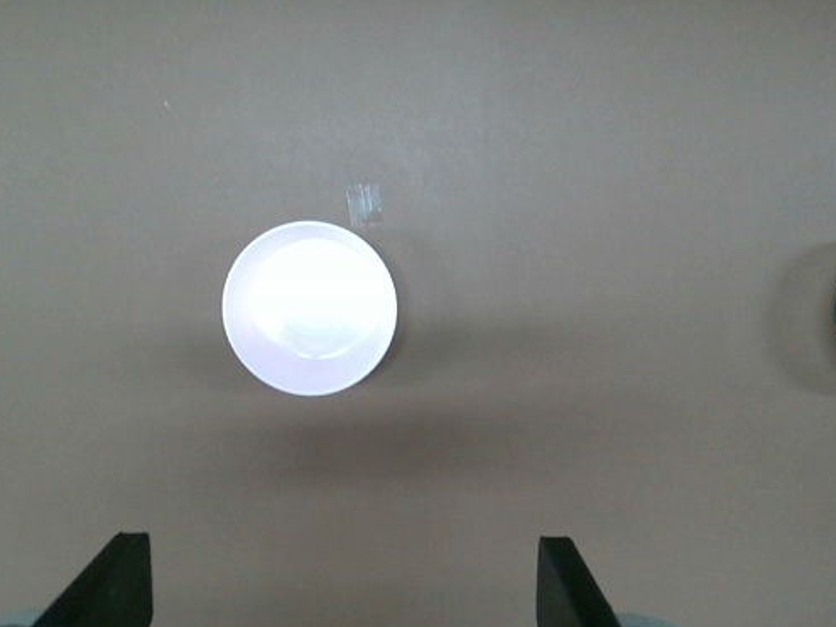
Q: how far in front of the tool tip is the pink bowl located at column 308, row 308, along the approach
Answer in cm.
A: Roughly 32.9 cm.
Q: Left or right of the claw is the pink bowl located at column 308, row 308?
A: From what I can see, left.
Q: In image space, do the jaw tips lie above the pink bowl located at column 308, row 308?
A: No.
